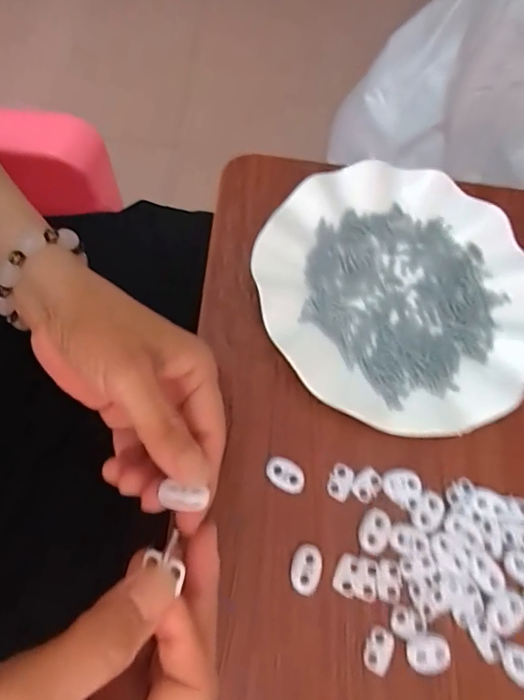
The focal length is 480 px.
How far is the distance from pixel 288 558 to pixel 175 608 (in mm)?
106

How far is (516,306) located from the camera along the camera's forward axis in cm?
34.7

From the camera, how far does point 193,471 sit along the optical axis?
0.229 m

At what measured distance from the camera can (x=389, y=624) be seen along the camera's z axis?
0.302 metres

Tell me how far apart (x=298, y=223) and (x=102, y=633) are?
25.5cm

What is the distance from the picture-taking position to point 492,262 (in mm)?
355

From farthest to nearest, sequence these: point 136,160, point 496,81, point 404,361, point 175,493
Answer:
point 136,160, point 496,81, point 404,361, point 175,493

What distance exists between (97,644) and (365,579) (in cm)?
16.6

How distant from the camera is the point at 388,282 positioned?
351 millimetres

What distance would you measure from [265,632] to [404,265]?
244 mm

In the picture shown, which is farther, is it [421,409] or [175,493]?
[421,409]

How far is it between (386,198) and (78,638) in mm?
316

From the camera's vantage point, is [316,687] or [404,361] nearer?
[316,687]

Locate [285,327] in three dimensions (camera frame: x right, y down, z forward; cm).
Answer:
(1.4, -1.7, 32.0)

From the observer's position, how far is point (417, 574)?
30.8cm

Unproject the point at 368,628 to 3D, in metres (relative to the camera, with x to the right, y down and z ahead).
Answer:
(0.055, 0.147, 0.300)

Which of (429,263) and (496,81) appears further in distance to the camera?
(496,81)

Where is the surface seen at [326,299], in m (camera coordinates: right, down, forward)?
(0.043, -0.036, 0.337)

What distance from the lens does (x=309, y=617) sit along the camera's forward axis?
0.297m

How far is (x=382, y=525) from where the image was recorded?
0.311m

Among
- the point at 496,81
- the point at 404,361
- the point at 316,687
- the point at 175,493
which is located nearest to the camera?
the point at 175,493

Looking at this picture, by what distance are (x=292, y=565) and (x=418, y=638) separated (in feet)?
0.241

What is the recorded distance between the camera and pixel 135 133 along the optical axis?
178.3 centimetres
